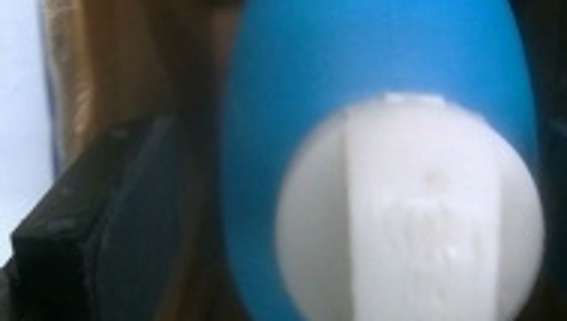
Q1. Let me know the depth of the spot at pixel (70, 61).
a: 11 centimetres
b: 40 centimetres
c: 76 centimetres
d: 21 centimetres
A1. a

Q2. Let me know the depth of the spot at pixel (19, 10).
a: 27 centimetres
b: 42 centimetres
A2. a

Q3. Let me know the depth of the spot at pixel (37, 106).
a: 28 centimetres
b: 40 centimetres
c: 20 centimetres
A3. a

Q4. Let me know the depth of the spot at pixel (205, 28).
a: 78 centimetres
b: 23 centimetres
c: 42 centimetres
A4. b

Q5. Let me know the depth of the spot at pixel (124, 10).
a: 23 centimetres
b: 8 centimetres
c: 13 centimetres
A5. c

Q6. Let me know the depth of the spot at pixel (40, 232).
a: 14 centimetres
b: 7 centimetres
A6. b

